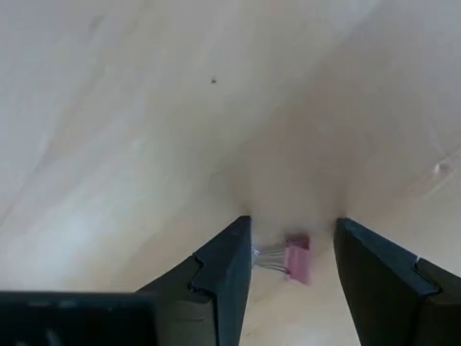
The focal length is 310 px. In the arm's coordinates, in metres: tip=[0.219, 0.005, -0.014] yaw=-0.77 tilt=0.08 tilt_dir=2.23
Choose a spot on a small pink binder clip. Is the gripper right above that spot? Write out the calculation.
Small pink binder clip: at (294, 259)
Where the gripper would land: (285, 221)
Offset right in the picture ≈ 0.004 m
Offset up in the picture ≈ -0.016 m
Picture right, in the arm's axes = (cos(yaw), sin(yaw)) = (cos(-0.77), sin(-0.77)) = (0.718, -0.696)
Picture up, in the arm's axes = (-sin(yaw), cos(yaw)) = (0.696, 0.718)
Move = offset right × picture right + offset up × picture up = 0.004 × (0.718, -0.696) + (-0.016) × (0.696, 0.718) = (-0.008, -0.014) m
Target = tip + move = (0.219, 0.005) + (-0.008, -0.014) = (0.211, -0.009) m
Length of the move = √((-0.008)² + (-0.014)²) = 0.016 m
Lined up (within 0.02 m)? 0.016 < 0.02, so yes
